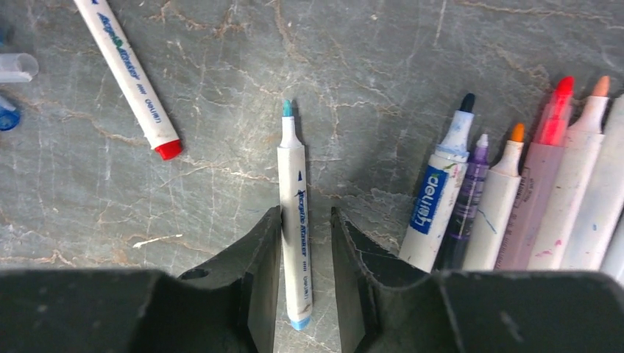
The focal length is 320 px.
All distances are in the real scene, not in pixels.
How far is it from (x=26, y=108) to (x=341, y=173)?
0.178m

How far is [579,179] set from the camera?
0.120 m

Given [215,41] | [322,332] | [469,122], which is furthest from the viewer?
[322,332]

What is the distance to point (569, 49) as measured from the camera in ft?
0.395

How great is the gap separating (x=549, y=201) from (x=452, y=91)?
0.057 m

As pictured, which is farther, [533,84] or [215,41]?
[215,41]

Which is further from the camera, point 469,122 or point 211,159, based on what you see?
point 211,159

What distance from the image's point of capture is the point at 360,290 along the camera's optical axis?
0.206 feet

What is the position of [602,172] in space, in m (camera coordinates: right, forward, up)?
(0.112, 0.121, 0.002)

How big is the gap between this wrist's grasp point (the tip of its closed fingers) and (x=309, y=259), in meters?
0.027

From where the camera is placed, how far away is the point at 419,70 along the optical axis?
0.132 metres

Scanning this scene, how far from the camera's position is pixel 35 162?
182mm

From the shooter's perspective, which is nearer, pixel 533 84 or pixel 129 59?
pixel 533 84

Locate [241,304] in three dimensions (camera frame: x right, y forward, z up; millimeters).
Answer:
(-13, 60, -24)

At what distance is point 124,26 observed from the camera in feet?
0.504

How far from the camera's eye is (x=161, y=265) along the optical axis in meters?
0.181

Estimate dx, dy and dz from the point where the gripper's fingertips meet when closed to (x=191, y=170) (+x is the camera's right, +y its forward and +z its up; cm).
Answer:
(-5.9, 1.4, 2.1)

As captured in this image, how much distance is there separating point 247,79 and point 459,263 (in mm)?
127

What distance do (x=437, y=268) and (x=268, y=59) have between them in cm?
12.2

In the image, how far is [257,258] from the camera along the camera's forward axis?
0.087 metres

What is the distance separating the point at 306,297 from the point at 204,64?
0.125 m

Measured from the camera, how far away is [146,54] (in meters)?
0.154

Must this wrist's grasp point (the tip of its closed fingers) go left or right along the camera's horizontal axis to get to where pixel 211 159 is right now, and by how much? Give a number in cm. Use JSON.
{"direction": "left", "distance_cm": 4.8}

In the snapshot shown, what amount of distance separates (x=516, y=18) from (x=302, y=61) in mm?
86

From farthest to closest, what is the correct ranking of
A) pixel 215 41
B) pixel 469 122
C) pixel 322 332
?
1. pixel 322 332
2. pixel 215 41
3. pixel 469 122

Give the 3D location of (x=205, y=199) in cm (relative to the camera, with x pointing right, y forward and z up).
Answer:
(-5.5, 16.6, -1.1)

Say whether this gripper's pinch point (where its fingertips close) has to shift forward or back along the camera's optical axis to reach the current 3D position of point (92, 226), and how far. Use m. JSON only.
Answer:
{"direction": "forward", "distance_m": 0.035}
